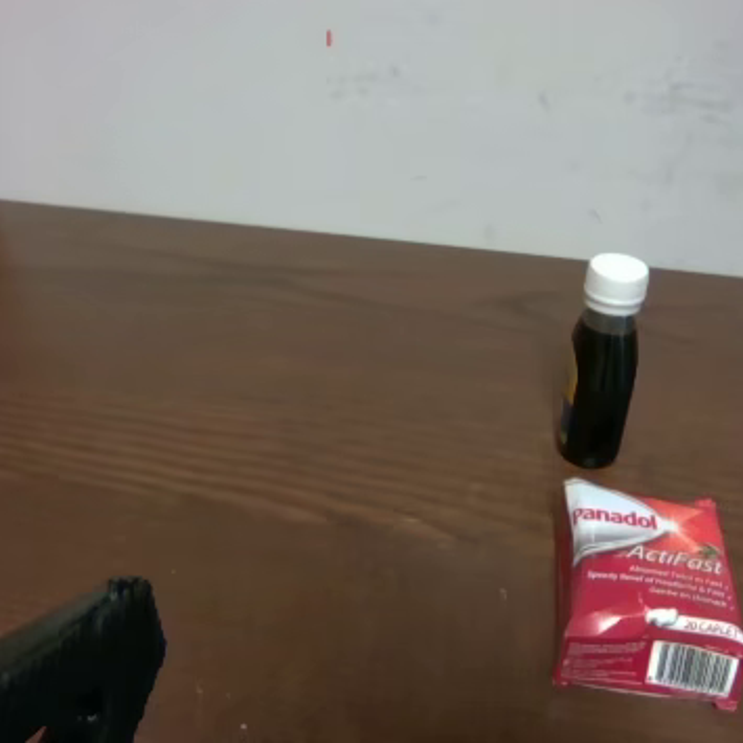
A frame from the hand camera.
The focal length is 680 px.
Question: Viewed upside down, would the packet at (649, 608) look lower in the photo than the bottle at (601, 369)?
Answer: no

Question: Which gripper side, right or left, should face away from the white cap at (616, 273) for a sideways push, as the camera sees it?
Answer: left

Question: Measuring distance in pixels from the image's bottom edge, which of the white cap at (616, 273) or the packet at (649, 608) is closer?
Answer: the packet

